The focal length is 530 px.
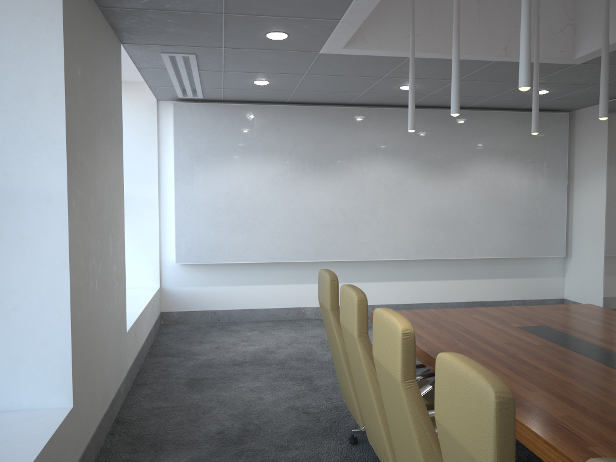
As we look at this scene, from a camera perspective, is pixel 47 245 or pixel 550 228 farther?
pixel 550 228

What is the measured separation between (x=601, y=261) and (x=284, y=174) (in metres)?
5.28

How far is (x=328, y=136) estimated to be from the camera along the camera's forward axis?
849 centimetres

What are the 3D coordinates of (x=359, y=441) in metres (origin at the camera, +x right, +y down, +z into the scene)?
(0.42, 1.70, 4.31)

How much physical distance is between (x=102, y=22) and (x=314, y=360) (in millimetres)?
4296

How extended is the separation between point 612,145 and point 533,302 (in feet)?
9.62

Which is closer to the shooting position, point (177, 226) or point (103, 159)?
point (103, 159)

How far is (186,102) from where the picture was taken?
27.3 feet

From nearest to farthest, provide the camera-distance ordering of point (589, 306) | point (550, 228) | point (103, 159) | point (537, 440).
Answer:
point (537, 440)
point (103, 159)
point (589, 306)
point (550, 228)

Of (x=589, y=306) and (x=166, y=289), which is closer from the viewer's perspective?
(x=589, y=306)

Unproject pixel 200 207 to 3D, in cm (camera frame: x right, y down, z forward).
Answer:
(-167, -36, 823)

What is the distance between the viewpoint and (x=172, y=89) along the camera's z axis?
24.5ft

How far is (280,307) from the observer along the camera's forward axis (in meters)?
8.72

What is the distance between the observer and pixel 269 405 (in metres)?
5.08

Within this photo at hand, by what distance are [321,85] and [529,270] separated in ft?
16.6

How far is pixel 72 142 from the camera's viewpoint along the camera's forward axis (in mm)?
3519

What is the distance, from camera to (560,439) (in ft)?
7.64

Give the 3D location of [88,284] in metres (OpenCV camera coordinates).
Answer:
(-1.61, 0.39, 3.91)

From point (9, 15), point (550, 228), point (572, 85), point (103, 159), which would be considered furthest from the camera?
point (550, 228)

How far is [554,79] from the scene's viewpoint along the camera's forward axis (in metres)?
6.85

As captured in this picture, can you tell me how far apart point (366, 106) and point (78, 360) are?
644cm

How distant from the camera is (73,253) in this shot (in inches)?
138

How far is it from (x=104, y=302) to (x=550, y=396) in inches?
134
